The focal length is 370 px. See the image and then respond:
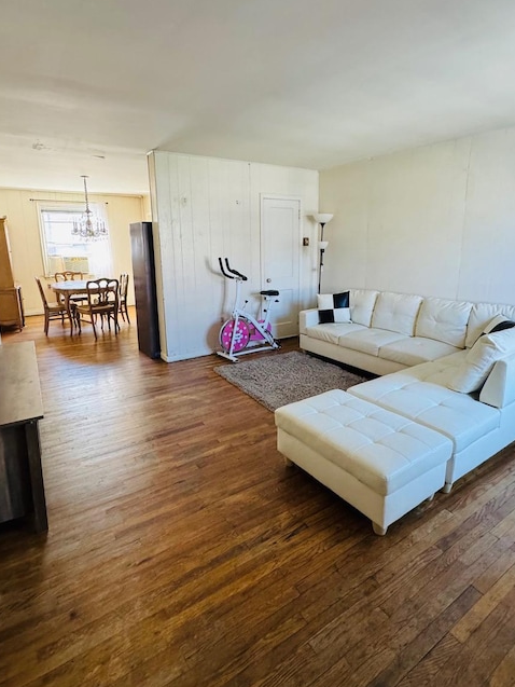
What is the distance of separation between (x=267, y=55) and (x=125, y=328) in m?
5.57

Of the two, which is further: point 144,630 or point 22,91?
point 22,91

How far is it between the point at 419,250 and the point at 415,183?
0.78m

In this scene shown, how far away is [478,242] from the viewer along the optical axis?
3701 millimetres

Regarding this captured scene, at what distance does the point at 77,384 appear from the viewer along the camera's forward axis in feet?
13.6

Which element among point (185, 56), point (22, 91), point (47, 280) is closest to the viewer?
point (185, 56)

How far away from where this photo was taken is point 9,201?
23.3 feet

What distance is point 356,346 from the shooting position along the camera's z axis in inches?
162

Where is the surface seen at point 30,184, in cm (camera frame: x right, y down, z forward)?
(-415, -294, 658)

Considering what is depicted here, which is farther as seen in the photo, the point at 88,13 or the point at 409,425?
the point at 409,425

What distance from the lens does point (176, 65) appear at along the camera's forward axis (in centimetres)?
212

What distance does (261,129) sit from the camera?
11.2ft

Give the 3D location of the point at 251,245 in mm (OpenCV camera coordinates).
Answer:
(-82, -1425, 5134)

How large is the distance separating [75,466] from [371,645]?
2.08 m

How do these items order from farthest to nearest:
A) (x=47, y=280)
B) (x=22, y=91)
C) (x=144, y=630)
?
(x=47, y=280) > (x=22, y=91) > (x=144, y=630)

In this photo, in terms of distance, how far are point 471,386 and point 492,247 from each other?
1.88m

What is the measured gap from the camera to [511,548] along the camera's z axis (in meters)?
1.93

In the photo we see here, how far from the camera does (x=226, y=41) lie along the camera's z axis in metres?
1.87

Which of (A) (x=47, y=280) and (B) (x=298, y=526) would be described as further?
(A) (x=47, y=280)

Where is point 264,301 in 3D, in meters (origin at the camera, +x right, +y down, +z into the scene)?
(0.11, -0.66, 5.42)

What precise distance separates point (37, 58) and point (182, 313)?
3052 mm

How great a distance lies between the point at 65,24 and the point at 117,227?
273 inches

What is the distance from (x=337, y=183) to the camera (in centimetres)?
518
